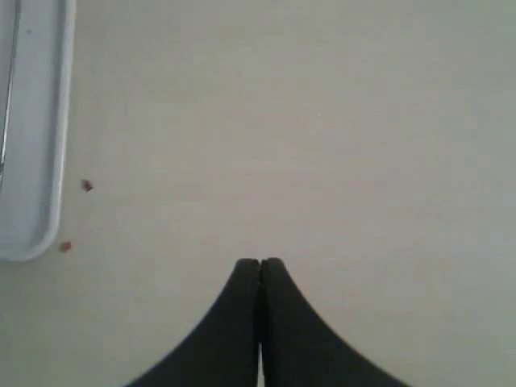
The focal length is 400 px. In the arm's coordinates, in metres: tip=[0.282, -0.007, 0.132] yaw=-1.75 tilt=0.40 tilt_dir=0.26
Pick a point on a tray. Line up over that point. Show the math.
Tray: pixel (35, 144)
Going straight down, the gripper lands at: (292, 229)
Error right in the image ~ -0.193 m
Error up in the image ~ 0.055 m
Image right, in the arm's axes = (cos(yaw), sin(yaw)) = (cos(-1.75), sin(-1.75)) = (-0.178, -0.984)
Image up, in the arm's axes = (-sin(yaw), cos(yaw)) = (0.984, -0.178)
Move = error right * image right + error up * image up = -0.193 * (-0.178, -0.984) + 0.055 * (0.984, -0.178) = (0.088, 0.180) m
Target = tip + move = (0.282, -0.007) + (0.088, 0.180) = (0.370, 0.173) m
Distance to move = sqrt(0.088**2 + 0.180**2) = 0.200 m
Already lined up (within 0.02 m)? 0.200 >= 0.02, so no
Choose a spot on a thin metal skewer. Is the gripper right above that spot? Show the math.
Thin metal skewer: pixel (17, 11)
Going straight down, the gripper lands at: (292, 229)
Error right in the image ~ -0.218 m
Error up in the image ~ 0.159 m
Image right, in the arm's axes = (cos(yaw), sin(yaw)) = (cos(-1.75), sin(-1.75)) = (-0.178, -0.984)
Image up, in the arm's axes = (-sin(yaw), cos(yaw)) = (0.984, -0.178)
Move = error right * image right + error up * image up = -0.218 * (-0.178, -0.984) + 0.159 * (0.984, -0.178) = (0.195, 0.186) m
Target = tip + move = (0.282, -0.007) + (0.195, 0.186) = (0.477, 0.179) m
Distance to move = sqrt(0.195**2 + 0.186**2) = 0.269 m
Lined up (within 0.02 m)? 0.269 >= 0.02, so no
